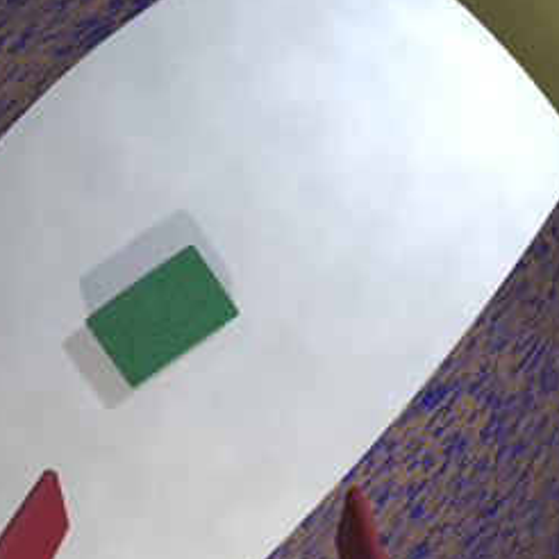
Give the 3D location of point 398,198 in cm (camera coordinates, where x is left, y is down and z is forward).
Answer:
(-12.5, -9.0, 43.8)

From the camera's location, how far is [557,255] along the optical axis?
1543 millimetres

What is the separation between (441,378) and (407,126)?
1.122 m

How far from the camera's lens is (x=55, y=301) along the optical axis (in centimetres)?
35.6

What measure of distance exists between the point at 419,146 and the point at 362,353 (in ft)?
0.792

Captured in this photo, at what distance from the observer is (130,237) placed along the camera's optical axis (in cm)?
37.7

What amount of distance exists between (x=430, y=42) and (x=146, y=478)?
0.607 meters

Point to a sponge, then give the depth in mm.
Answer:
(162, 316), 351 mm

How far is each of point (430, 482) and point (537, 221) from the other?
118.0cm

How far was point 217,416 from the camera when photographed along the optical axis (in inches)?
14.84

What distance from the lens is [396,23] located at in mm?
466

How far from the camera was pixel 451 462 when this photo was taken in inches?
53.26

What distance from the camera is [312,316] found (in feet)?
1.330

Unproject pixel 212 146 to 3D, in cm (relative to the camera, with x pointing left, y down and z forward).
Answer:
(6.1, -13.2, 40.1)

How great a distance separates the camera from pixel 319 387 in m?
0.401
